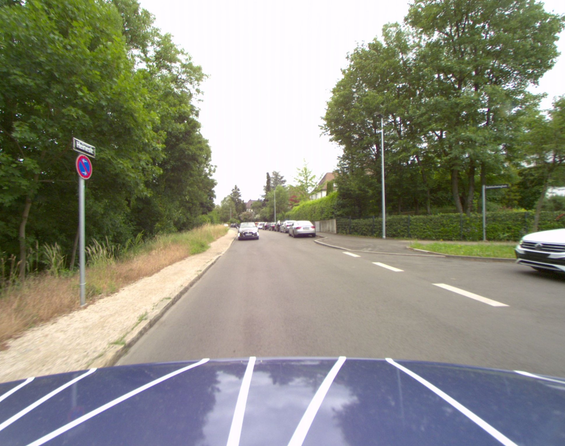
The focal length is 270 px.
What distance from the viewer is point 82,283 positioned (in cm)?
546

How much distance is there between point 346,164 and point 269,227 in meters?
22.7

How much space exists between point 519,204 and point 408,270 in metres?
21.4

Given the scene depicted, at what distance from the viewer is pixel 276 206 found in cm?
5960

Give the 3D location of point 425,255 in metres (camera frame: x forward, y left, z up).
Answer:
(11.10, -5.51, -1.29)

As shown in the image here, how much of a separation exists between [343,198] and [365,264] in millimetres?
14260

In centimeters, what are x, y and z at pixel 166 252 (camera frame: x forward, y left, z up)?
(1106, 509, -126)

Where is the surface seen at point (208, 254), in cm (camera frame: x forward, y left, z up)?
(1340, 389, -163)

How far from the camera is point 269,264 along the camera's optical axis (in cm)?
1031

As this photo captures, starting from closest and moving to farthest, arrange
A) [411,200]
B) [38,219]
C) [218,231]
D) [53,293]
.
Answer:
1. [53,293]
2. [38,219]
3. [411,200]
4. [218,231]

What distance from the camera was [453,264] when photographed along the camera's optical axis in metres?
9.47

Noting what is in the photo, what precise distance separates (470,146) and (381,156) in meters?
4.98

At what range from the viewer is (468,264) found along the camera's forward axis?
9.42m

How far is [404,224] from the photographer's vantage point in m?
17.4

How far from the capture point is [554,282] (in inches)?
281

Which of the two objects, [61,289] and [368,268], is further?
[368,268]

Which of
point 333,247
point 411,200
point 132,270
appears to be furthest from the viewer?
point 411,200

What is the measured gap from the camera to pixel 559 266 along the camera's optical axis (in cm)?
633

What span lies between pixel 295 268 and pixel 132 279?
5.13 m

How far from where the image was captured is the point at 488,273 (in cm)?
823

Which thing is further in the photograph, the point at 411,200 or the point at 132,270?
the point at 411,200

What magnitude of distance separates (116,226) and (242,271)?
7.99 m

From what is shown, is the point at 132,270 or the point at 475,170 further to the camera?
the point at 475,170
